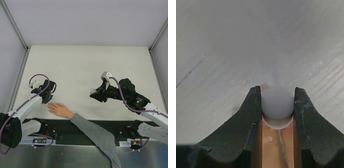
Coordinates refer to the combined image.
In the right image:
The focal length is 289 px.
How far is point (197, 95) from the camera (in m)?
0.179
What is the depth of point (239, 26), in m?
0.168
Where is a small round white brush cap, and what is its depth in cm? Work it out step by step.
Position in the image: (278, 103)
Endpoints: (277, 87), (277, 128)
Apparent size = 128 − 87 = 41 px
Actual size ≈ 1.9 cm
Distance = focal length × actual size ÷ apparent size = 289 × 1.9 ÷ 41 = 13.4 cm
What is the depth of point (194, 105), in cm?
18.1
